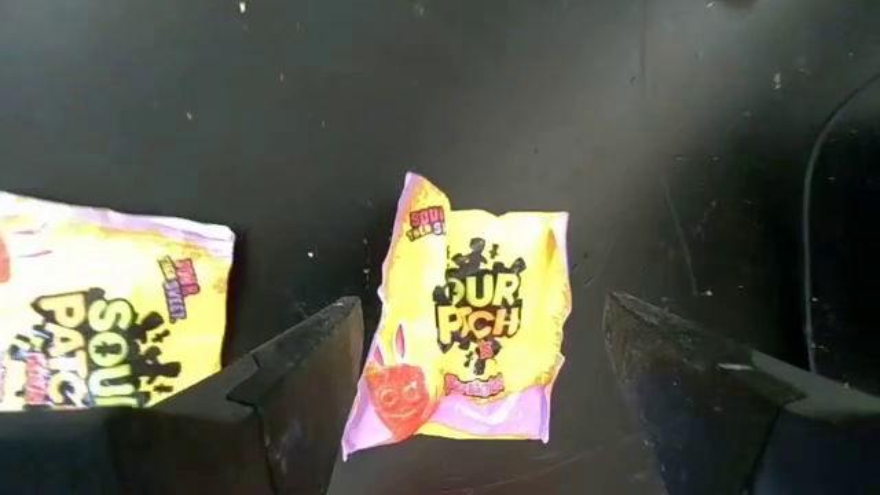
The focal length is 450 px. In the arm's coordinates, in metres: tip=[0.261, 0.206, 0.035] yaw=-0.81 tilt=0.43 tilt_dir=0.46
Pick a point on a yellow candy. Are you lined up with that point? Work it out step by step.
Yellow candy: at (473, 330)
Where the gripper would land: (465, 312)
Offset right in the image ≈ 0.002 m
Offset up in the image ≈ -0.005 m
Image right, in the arm's axes = (cos(yaw), sin(yaw)) = (cos(-0.81), sin(-0.81)) = (0.689, -0.724)
Image up, in the arm's axes = (-sin(yaw), cos(yaw)) = (0.724, 0.689)
Move = offset right * image right + offset up * image up = 0.002 * (0.689, -0.724) + (-0.005) * (0.724, 0.689) = (-0.002, -0.005) m
New position = tip + move = (0.261, 0.206) + (-0.002, -0.005) = (0.259, 0.201) m
Length of the move = sqrt((-0.002)^2 + (-0.005)^2) = 0.005 m
Lined up (within 0.02 m)? 0.005 < 0.02, so yes
